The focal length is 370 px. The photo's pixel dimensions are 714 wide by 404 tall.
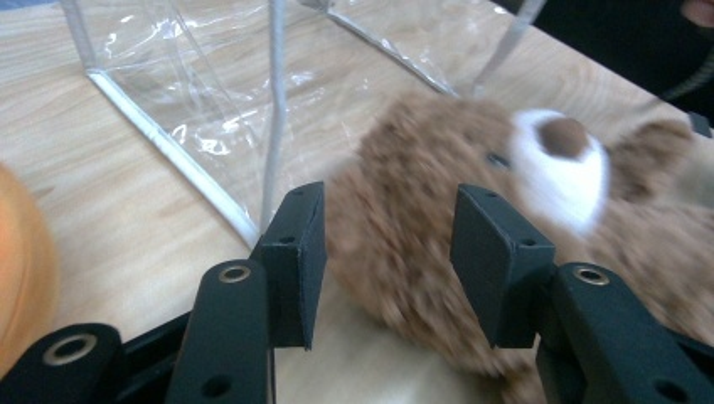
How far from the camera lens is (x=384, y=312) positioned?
0.176 meters

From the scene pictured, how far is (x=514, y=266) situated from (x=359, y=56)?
33.2cm

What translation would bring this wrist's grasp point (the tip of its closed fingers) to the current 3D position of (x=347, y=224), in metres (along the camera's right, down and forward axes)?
(-0.014, 0.004, 0.074)

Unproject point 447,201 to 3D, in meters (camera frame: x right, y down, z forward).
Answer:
(0.043, -0.001, 0.174)

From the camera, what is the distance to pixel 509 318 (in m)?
0.079

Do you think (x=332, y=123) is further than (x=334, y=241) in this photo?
Yes

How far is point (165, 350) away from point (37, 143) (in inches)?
9.56

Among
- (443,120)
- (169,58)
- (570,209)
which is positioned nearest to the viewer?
(570,209)

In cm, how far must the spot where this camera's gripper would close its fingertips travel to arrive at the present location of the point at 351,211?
7.8

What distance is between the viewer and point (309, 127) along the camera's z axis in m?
0.288

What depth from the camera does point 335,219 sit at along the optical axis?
19.0 centimetres

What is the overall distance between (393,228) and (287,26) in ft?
0.937

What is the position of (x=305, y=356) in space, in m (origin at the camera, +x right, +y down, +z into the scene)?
(-0.026, 0.078, 0.186)

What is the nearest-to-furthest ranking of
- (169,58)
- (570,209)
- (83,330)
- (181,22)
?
(83,330), (570,209), (169,58), (181,22)

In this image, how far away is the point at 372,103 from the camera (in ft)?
1.061

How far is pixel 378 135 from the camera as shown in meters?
0.205

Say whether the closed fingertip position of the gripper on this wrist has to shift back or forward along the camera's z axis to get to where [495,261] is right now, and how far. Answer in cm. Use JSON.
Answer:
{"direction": "back", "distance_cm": 3.2}

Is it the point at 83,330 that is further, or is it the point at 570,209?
the point at 570,209

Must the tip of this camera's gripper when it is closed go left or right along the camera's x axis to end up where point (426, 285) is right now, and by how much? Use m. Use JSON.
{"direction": "right", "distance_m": 0.023}

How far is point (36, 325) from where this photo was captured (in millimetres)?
127

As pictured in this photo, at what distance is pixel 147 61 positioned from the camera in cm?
29.7

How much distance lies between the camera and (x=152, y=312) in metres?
0.183

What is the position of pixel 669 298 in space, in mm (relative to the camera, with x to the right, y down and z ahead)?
(125, 38, 145)

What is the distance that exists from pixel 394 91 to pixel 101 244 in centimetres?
25.8

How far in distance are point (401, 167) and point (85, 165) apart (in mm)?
196

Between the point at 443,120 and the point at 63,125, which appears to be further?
the point at 63,125

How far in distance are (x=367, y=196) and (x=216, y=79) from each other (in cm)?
18.9
